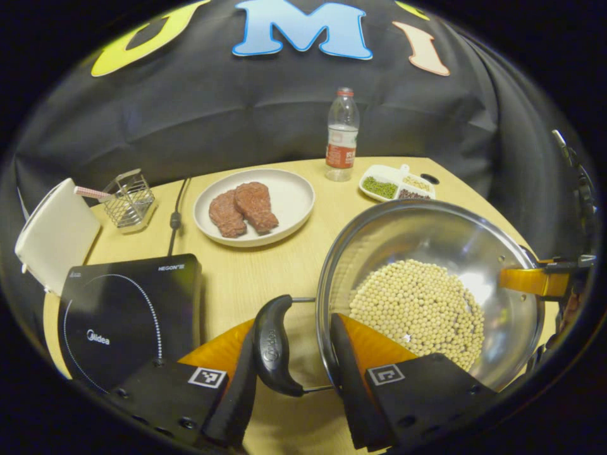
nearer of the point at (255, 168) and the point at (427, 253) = point at (427, 253)
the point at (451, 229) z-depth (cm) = 21.1
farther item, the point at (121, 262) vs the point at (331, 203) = point at (331, 203)
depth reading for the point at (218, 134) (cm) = 41.8
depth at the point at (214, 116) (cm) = 37.9
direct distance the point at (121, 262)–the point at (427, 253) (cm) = 41.7
